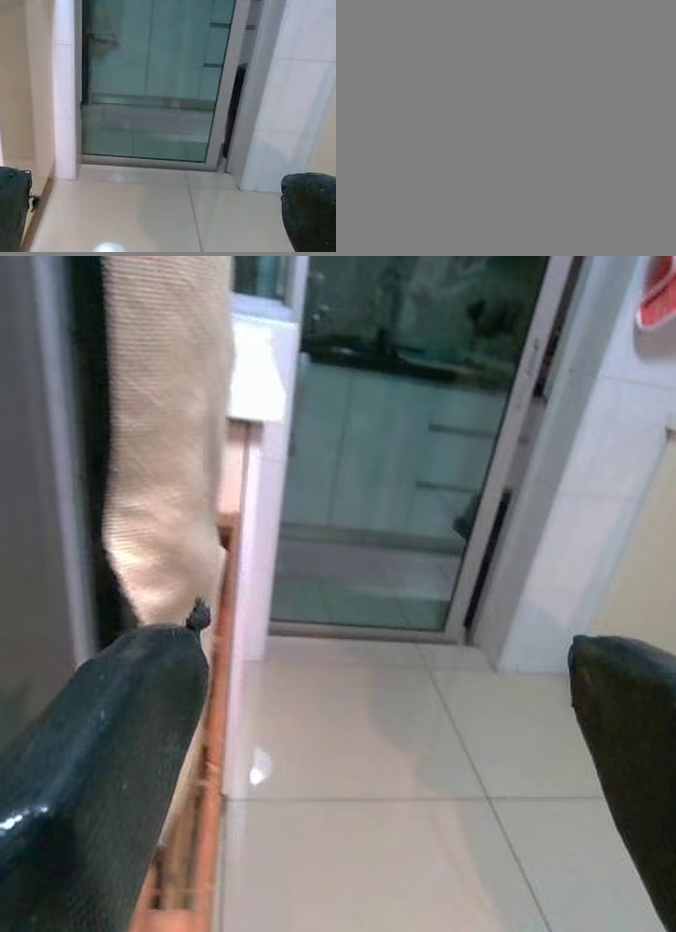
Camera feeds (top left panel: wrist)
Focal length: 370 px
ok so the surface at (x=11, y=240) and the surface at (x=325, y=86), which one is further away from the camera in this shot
the surface at (x=325, y=86)
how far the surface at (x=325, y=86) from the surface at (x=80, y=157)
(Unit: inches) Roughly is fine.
37 in
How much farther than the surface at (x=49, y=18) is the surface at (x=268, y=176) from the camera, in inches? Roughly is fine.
12 in
